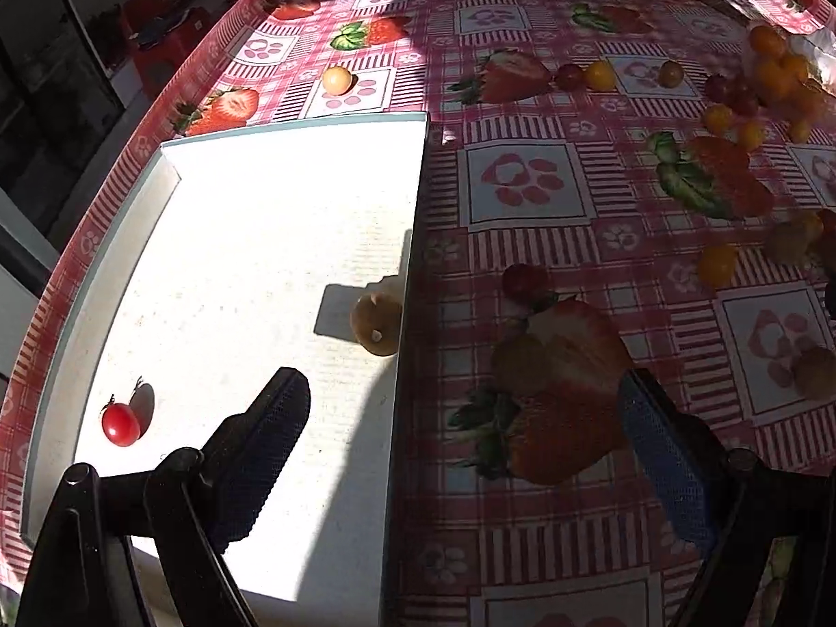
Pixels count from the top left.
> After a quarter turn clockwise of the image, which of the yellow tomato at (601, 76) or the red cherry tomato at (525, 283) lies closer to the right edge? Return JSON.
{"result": "the yellow tomato"}
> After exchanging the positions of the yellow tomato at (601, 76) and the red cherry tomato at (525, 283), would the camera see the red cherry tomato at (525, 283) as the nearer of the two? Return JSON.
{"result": "no"}
